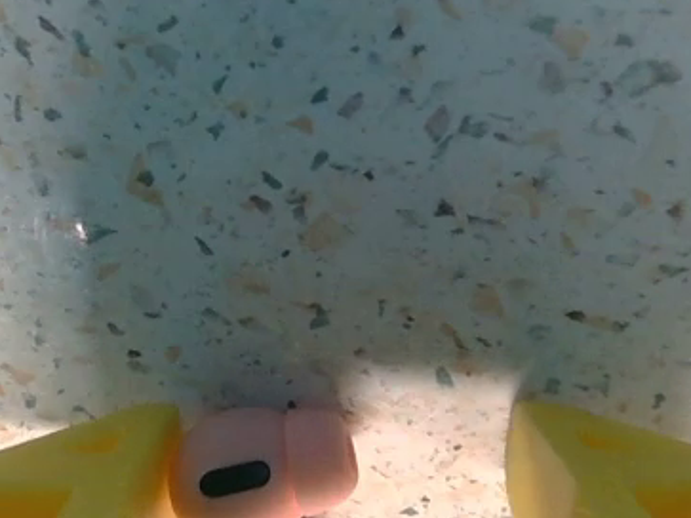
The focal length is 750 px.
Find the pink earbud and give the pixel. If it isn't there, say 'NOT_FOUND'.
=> (259, 469)
